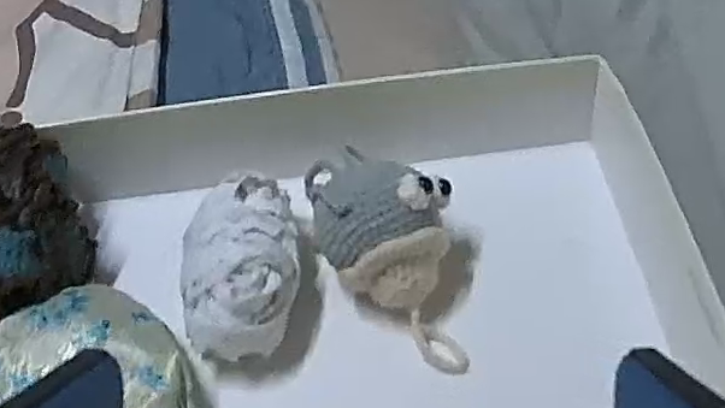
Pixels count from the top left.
Input: The floral brocade pouch stays put; if you carried the grey crochet toy there, would you move it right or left across the image?
Output: Left
Input: Can you tell me if the pale yarn ball is narrow enough for a gripper that opens to 2.4 cm? (Y/N)
Output: N
Input: To end up at the pale yarn ball, should the shallow white box at (648, 172) be nudged left or right?
Output: Left
Input: To get the floral brocade pouch to the grey crochet toy, which way does it have to go in the frame: down or up?
Output: Up
